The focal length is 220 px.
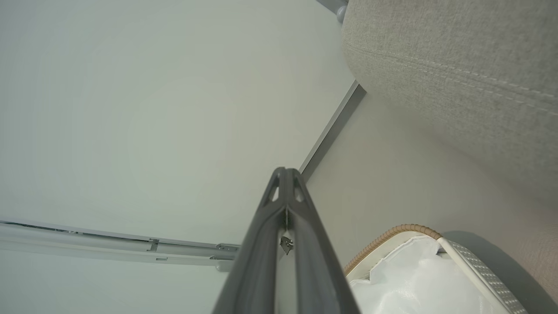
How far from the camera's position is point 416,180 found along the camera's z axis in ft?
1.535

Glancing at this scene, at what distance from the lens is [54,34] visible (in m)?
0.422

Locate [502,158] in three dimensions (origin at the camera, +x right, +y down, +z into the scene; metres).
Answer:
(0.176, 0.001, 0.161)

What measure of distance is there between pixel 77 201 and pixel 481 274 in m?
0.941

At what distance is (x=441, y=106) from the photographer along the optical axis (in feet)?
0.613

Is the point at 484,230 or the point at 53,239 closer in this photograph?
the point at 484,230

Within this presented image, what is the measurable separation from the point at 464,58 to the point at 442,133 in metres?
0.096

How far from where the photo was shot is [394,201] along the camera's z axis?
50.2 cm

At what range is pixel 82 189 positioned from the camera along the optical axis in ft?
2.007

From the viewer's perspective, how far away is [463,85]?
0.508ft

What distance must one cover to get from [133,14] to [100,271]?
72.9cm

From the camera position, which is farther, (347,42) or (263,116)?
(263,116)

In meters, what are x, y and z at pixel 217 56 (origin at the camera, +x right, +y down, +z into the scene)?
(-0.161, -0.262, 0.551)

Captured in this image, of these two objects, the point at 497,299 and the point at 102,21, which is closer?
the point at 497,299

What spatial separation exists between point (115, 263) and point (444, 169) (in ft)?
3.098

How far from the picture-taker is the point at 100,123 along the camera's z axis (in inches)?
21.41

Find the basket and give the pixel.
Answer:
(436, 271)

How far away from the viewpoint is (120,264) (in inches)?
26.05
